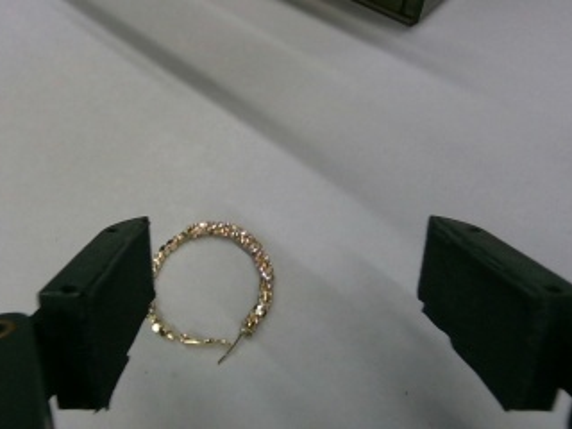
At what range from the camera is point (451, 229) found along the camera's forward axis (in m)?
0.088

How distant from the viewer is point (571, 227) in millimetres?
136

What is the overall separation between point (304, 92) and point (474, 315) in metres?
0.119

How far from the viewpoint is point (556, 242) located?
0.134 metres

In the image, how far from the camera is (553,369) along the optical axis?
0.225ft

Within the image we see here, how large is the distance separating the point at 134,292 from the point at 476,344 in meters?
0.070

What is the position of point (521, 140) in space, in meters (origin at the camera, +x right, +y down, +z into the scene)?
(0.088, -0.028, 0.153)

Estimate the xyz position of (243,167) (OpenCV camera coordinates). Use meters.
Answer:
(-0.017, -0.019, 0.152)

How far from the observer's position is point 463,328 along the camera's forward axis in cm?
8.3

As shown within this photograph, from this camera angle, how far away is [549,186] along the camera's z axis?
5.65 inches

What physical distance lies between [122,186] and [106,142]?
2.6 cm

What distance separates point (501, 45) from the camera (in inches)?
6.98

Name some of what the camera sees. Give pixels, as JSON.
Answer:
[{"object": "gold hoop earring", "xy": [218, 285]}]

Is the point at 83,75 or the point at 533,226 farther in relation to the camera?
the point at 83,75

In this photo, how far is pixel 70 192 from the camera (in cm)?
14.9

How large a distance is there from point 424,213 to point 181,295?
0.088m

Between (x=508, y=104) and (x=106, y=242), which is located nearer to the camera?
(x=106, y=242)

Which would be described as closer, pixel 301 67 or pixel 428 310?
pixel 428 310
